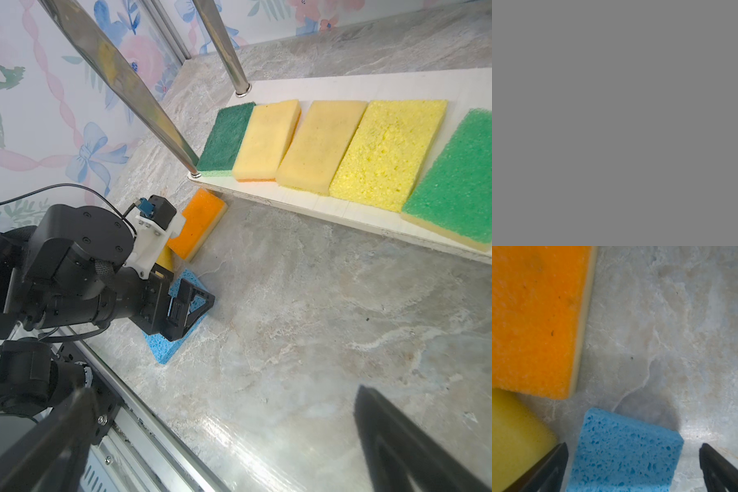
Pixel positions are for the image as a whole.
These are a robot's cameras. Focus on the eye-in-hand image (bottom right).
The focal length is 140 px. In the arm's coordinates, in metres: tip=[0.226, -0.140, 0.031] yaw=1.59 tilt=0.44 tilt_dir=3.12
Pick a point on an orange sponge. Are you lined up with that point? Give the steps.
Orange sponge: at (524, 320)
Where the gripper would land: (631, 445)
Error right in the picture ≈ -0.069 m
Error up in the picture ≈ 0.083 m
Picture right, in the arm's axes = (cos(yaw), sin(yaw)) = (cos(1.59), sin(1.59)) = (-0.019, 1.000)
Picture up, in the arm's axes = (-sin(yaw), cos(yaw)) = (-1.000, -0.019)
Move = error right · picture right + error up · picture up = -0.069 · (-0.019, 1.000) + 0.083 · (-1.000, -0.019) = (-0.082, -0.071) m
New position = tip + move = (0.226, -0.140) + (-0.082, -0.071) = (0.144, -0.211) m
Length of the move = √((-0.082)² + (-0.071)²) = 0.108 m
Lined up (within 0.02 m)? 0.108 ≥ 0.02, so no
